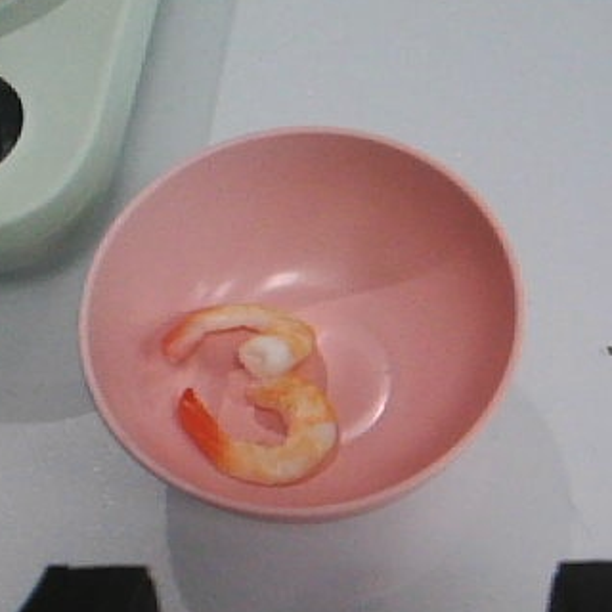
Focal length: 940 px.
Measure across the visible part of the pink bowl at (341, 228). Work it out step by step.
True span ≈ 13.3 cm
Edges: (81, 324), (521, 324)
Span in pixels = 521 - 81 = 440 px
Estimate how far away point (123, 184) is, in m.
0.384
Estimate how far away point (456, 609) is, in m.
0.303
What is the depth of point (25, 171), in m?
0.314
